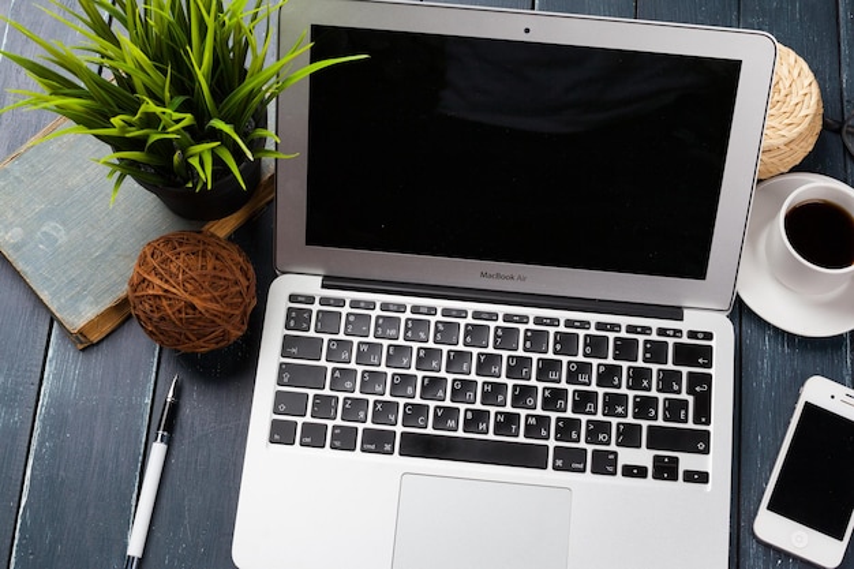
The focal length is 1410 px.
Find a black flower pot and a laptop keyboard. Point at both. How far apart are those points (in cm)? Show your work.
Black flower pot: pixel (213, 197), depth: about 88.1 cm
Laptop keyboard: pixel (494, 389), depth: about 90.1 cm
Gap in the image plane: about 21.4 cm
Depth gap = 90.1 - 88.1 = 2.0 cm
Distance = sqrt(gap in the image plane^2 + depth gap^2) = sqrt(21.4^2 + 2.0^2) = 21.5 cm
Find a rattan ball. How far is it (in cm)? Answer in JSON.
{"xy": [790, 115], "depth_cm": 90.6}
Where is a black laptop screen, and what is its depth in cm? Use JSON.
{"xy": [519, 150], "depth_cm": 88.6}
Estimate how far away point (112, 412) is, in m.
0.932
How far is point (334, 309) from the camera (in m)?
0.913
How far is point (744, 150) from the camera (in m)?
0.870
